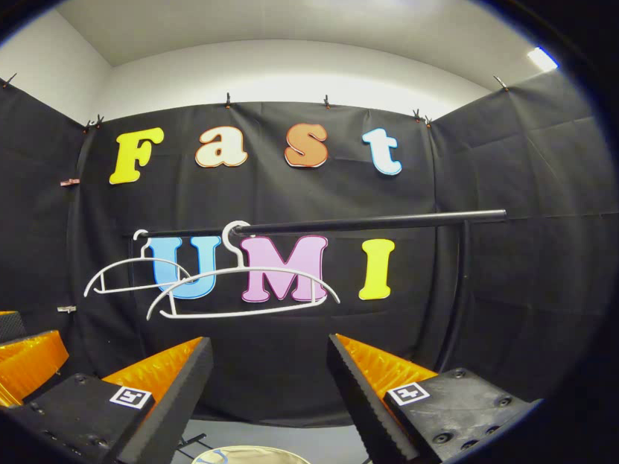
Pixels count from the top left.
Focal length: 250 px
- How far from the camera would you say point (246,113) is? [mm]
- Estimated at 976 millimeters.
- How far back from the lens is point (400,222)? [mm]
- 300 millimeters from the camera.
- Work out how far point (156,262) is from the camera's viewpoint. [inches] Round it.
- Estimated at 32 inches.
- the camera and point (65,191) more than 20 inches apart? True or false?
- true
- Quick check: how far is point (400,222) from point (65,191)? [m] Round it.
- About 1.31 meters.
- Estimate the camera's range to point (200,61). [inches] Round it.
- It's about 46 inches away.
